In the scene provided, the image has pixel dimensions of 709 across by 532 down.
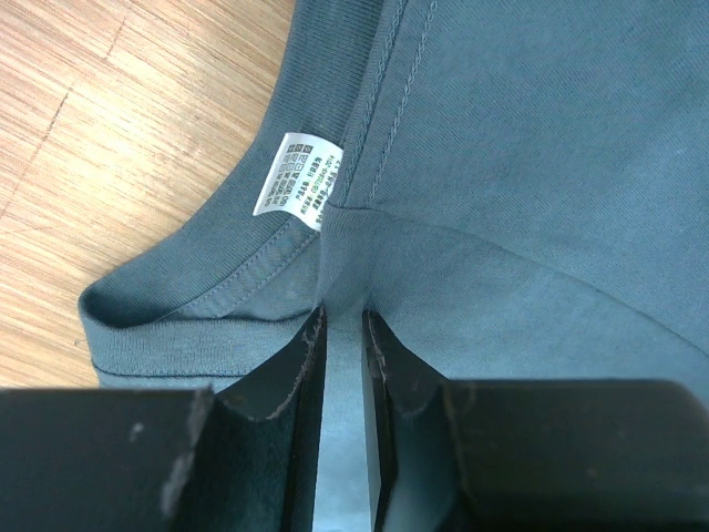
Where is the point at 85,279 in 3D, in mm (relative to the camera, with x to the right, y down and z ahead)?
(-90, 4, 144)

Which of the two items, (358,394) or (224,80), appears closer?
(224,80)

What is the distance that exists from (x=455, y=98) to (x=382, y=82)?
0.021m

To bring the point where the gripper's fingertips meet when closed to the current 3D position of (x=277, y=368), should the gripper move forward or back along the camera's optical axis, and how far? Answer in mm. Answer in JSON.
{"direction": "back", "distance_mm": 55}

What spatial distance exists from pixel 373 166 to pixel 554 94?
0.056m

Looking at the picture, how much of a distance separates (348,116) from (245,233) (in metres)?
0.048

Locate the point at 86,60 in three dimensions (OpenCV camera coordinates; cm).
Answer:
(-7.2, -5.6, 11.5)

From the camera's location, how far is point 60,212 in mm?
133

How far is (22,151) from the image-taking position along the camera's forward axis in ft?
0.410

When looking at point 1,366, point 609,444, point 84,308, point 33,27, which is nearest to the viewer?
point 609,444

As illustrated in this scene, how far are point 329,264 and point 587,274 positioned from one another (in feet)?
0.301

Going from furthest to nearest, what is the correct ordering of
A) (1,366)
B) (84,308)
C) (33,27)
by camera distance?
(1,366), (84,308), (33,27)

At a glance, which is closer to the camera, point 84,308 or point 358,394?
point 84,308

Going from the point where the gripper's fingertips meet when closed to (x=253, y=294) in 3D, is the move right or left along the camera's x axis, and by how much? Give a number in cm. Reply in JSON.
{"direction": "left", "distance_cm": 3.1}

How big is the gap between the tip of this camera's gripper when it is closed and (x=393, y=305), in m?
0.018

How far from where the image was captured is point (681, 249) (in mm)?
151

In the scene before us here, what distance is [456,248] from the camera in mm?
146

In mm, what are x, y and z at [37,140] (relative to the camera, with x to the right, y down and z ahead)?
(-92, -37, 124)

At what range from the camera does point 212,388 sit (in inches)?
6.27

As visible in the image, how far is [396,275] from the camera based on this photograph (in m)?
0.148

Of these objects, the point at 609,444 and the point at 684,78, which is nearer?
the point at 609,444

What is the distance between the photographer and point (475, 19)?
0.372 ft

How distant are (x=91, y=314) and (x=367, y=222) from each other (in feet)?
0.308

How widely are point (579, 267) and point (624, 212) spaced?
0.023 meters

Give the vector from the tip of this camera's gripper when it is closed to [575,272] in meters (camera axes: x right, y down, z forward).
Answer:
(0.081, -0.017, 0.004)

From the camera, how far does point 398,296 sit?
0.498ft

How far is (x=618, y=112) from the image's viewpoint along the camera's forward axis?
12.8 centimetres
